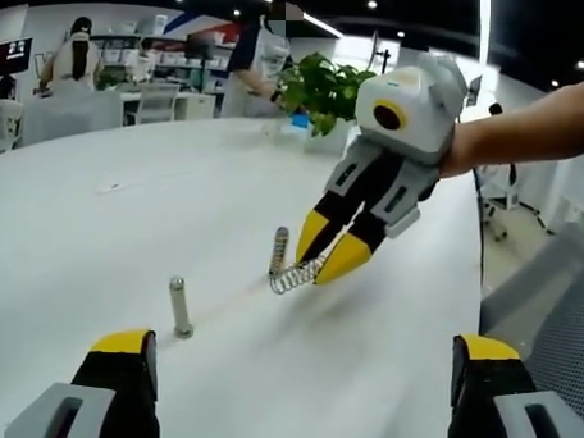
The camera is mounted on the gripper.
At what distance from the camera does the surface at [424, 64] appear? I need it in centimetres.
approximately 16.6 centimetres
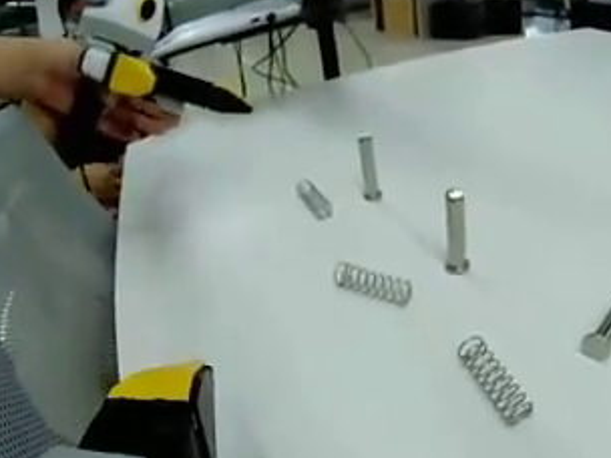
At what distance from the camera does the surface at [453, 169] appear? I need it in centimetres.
approximately 38.2 centimetres
